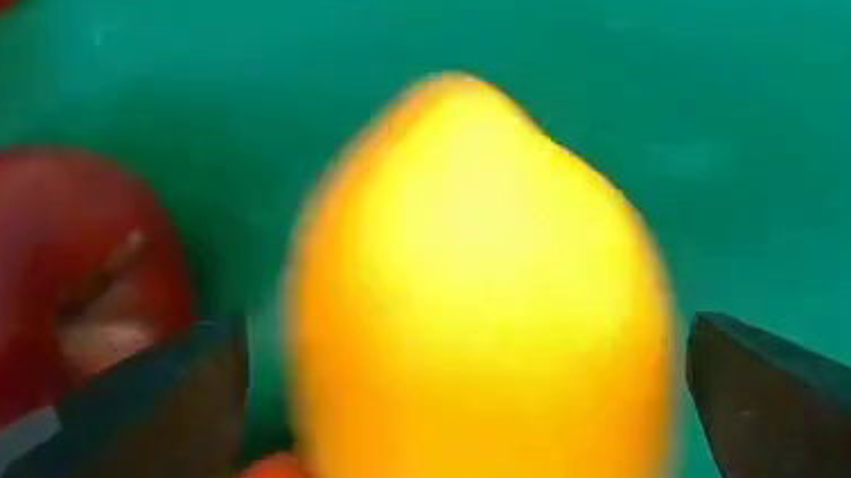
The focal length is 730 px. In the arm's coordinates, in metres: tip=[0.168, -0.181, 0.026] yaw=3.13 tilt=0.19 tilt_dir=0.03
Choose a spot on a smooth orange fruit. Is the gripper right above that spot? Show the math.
Smooth orange fruit: at (479, 316)
Where the gripper would land: (478, 350)
Offset right in the image ≈ 0.000 m
Offset up in the image ≈ 0.008 m
Image right, in the arm's axes = (cos(yaw), sin(yaw)) = (cos(3.13), sin(3.13)) = (-1.000, 0.012)
Image up, in the arm's axes = (-sin(yaw), cos(yaw)) = (-0.012, -1.000)
Move = offset right · image right + offset up · image up = 0.000 · (-1.000, 0.012) + 0.008 · (-0.012, -1.000) = (0.000, -0.008) m
Goal = tip + move = (0.168, -0.181) + (0.000, -0.008) = (0.168, -0.189) m
Distance to move = √(0.000² + (-0.008)²) = 0.008 m
Lined up (within 0.02 m)? 0.008 < 0.02, so yes
